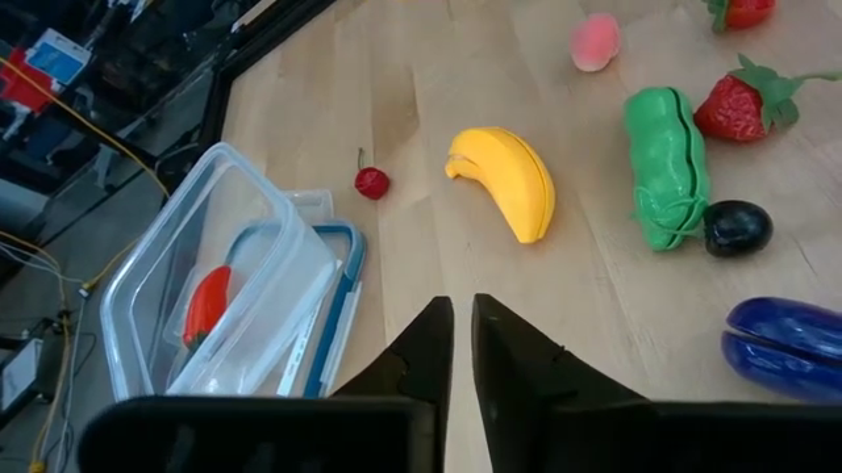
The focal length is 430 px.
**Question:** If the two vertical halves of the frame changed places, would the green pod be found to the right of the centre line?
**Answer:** no

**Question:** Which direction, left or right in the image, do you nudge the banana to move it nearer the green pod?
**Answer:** right

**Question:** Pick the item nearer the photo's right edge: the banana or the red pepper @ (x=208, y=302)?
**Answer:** the banana

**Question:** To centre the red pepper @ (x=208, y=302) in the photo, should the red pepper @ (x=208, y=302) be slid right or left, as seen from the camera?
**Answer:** right

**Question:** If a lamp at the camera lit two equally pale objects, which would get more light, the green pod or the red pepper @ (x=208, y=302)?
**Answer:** the green pod

